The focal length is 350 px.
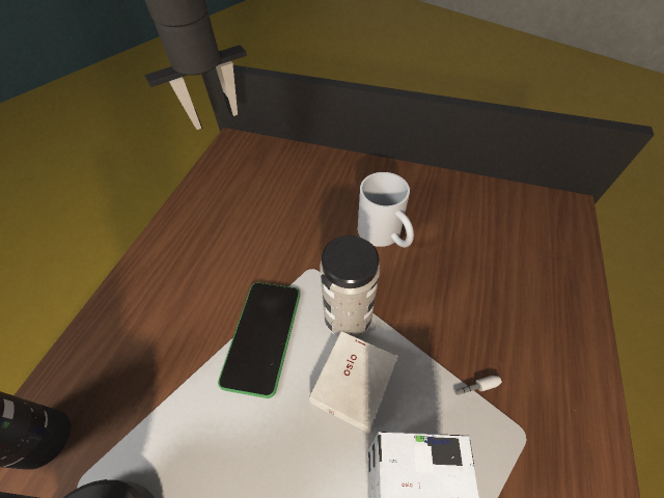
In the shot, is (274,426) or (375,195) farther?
(375,195)

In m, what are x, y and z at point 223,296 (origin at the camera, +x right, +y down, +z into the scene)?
(-0.153, 0.067, 0.500)

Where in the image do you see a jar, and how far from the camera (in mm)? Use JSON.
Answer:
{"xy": [349, 284], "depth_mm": 345}

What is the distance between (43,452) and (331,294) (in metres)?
0.34

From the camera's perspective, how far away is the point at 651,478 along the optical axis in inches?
37.44

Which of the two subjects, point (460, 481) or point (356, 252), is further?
point (356, 252)

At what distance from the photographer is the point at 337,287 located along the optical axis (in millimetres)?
357

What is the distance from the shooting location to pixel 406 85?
208.6 centimetres

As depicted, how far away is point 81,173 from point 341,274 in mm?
1856

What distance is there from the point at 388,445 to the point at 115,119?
7.383 ft

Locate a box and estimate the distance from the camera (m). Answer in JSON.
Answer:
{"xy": [354, 381], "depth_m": 0.398}

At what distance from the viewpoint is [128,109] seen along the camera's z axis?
6.567 ft

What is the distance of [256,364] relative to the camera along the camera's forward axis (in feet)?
1.42

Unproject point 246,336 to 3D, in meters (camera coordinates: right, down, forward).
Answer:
(-0.110, 0.112, 0.454)

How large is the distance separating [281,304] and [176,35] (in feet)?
1.10

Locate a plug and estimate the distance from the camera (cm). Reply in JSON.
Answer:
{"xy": [480, 385], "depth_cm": 41.0}

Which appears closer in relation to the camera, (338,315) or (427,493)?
(427,493)

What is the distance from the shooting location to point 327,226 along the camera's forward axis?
22.43 inches

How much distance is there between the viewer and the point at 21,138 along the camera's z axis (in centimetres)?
186.7

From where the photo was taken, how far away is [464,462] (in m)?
0.27

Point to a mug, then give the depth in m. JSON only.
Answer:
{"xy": [384, 218], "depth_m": 0.490}
